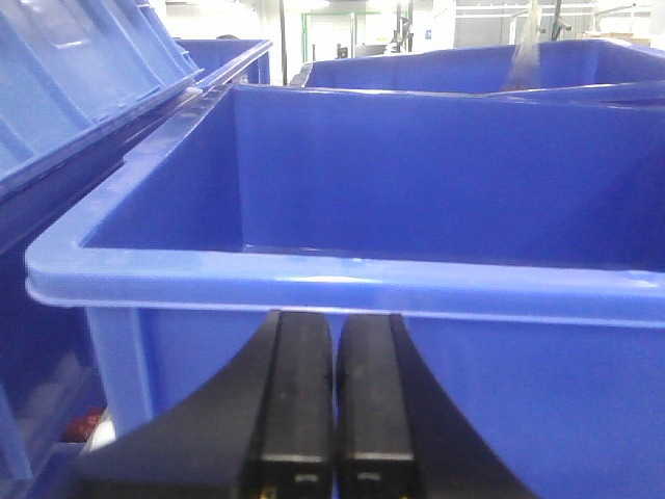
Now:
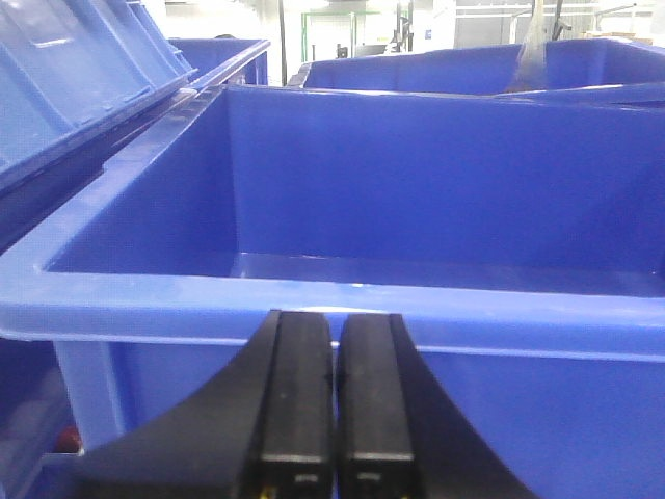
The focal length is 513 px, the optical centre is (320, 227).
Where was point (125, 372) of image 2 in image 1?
[151, 338]
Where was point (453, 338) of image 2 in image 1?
[441, 304]
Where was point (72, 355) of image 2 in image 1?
[103, 320]
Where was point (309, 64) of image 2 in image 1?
[310, 65]
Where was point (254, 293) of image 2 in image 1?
[266, 265]
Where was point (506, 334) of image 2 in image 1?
[488, 301]
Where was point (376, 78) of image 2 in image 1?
[376, 78]
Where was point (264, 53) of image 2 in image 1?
[266, 53]
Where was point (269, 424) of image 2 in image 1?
on the gripper
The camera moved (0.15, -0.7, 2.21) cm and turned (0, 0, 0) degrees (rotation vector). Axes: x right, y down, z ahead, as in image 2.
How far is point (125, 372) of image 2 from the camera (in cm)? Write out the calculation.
In image 1: (151, 338)
Lens distortion: small
Without the rotation = (151, 338) rotated by (0, 0, 0) degrees = (151, 338)
Disparity in y = 338 - 372 = -34 px
Pixels from centre = 338 - 227 = 111 px
Depth = (focal length * move down - pixels from centre * move ahead) / disparity = (513 * (-0.7) - 111 * 2.21) / (-34) = (-359.1 - 245.31) / (-34) = -604.41 / (-34) = 17.8 cm
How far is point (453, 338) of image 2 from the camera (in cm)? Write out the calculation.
In image 1: (441, 304)
Lens distortion: small
Without the rotation = (441, 304) rotated by (0, 0, 0) degrees = (441, 304)
Disparity in y = 304 - 338 = -34 px
Pixels from centre = 304 - 227 = 77 px
Depth = (focal length * move down - pixels from centre * move ahead) / disparity = (513 * (-0.7) - 77 * 2.21) / (-34) = (-359.1 - 170.17) / (-34) = -529.27 / (-34) = 15.6 cm
